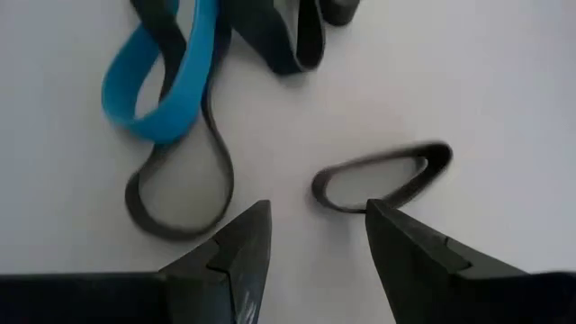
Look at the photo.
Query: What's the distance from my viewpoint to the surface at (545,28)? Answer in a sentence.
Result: It's roughly 153 mm from the lens.
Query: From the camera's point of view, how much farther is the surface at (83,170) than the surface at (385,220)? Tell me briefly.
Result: Estimated 33 mm.
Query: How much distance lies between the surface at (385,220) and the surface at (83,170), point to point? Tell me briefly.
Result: About 120 mm, straight-line.
